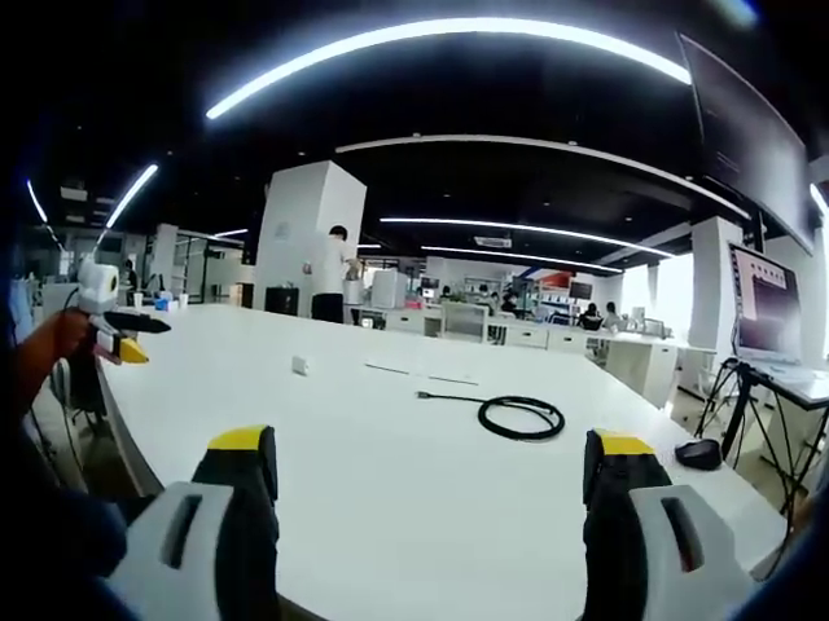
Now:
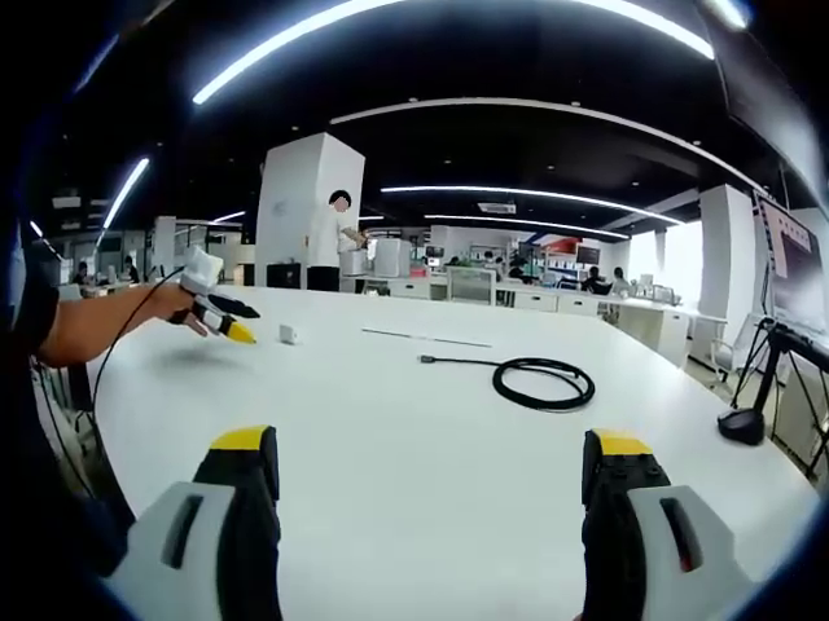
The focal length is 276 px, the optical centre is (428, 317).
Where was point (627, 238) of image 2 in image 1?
[620, 272]
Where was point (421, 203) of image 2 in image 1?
[419, 234]
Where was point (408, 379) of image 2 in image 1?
[404, 412]
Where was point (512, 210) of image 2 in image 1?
[507, 244]
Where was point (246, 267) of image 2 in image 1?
[245, 286]
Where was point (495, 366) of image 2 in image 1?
[481, 403]
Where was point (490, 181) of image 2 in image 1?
[486, 216]
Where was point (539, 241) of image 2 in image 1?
[533, 275]
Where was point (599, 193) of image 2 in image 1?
[592, 228]
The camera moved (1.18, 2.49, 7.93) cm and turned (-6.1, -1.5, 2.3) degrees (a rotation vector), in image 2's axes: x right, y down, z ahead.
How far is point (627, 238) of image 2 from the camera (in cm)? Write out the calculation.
Match in image 1: (620, 272)
Lens distortion: too large to triangulate
Depth by eye ≈ 519.9 cm
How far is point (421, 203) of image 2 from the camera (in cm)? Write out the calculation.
Match in image 1: (419, 234)
Lens distortion: small
Without the rotation = (419, 234) rotated by (6.1, 1.5, -2.3) degrees = (422, 201)
Shift in y = 201 − 203 = -2 px, too small to triangulate
Depth by eye ≈ 578.5 cm
